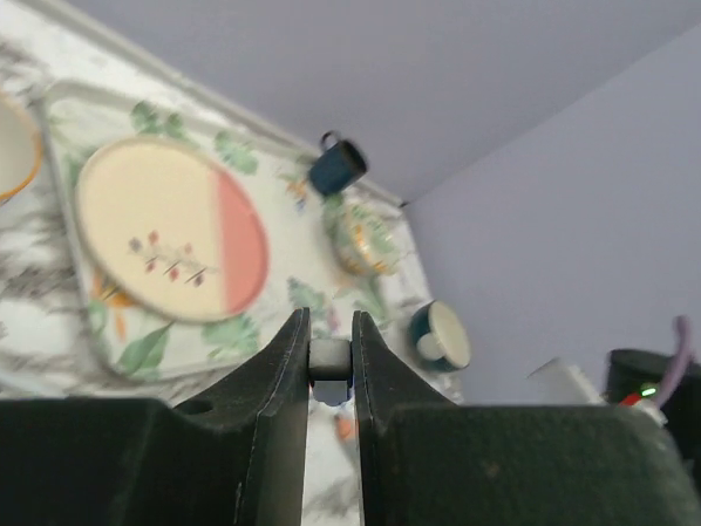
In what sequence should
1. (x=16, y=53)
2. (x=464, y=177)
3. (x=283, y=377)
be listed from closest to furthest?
(x=283, y=377) < (x=16, y=53) < (x=464, y=177)

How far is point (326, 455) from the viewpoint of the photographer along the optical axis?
0.496m

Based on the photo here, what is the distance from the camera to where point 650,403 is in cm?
30.4

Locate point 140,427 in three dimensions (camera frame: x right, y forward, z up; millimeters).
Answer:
(-17, 37, -13)

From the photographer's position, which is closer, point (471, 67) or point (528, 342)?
point (471, 67)

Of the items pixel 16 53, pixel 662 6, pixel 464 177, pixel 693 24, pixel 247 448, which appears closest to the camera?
pixel 247 448

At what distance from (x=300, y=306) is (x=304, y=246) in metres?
0.097

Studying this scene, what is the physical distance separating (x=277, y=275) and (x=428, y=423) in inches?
20.99

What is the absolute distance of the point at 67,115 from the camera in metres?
0.438

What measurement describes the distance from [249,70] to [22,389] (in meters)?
0.483

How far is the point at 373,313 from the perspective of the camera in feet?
2.262

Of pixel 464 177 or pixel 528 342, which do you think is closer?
pixel 528 342

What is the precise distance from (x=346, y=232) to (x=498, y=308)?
366 mm

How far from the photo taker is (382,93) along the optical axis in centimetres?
72.2

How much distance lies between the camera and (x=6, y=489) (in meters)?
0.031

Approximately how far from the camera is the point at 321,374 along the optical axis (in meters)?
0.124

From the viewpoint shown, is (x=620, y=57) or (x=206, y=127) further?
(x=620, y=57)

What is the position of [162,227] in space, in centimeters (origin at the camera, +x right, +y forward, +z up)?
(-18.4, 45.0, 3.4)

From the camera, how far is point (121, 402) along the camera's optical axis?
3.7cm

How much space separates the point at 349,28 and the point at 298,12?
7.4 cm

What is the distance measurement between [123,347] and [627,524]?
0.406 m

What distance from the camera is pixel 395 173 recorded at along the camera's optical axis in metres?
0.921

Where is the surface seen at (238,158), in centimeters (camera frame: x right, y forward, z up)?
(-14.8, 60.9, 13.8)
